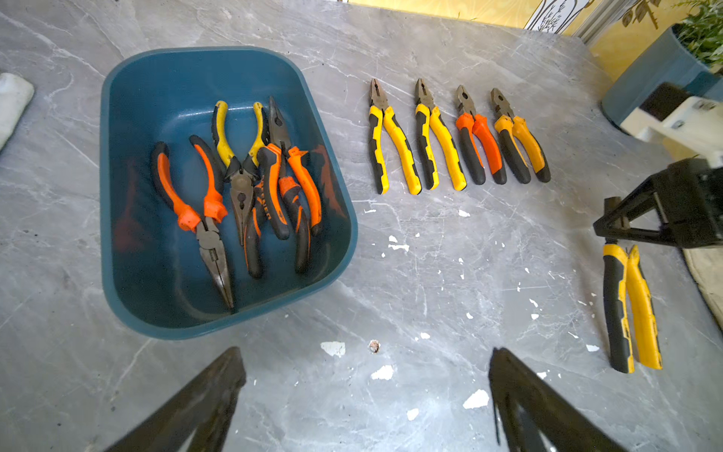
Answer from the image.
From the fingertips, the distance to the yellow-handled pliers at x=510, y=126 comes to 39.4 cm.
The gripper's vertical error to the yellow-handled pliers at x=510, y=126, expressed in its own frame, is 3.3 cm up.
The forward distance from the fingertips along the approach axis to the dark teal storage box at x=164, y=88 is 21.3 cm.
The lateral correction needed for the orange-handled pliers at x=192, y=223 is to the left.
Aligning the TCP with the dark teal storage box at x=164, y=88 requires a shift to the left.
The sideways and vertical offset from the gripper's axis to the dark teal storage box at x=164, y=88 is 19.6 cm left and 8.3 cm up.
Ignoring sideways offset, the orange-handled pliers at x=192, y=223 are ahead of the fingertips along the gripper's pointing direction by 13.1 cm.
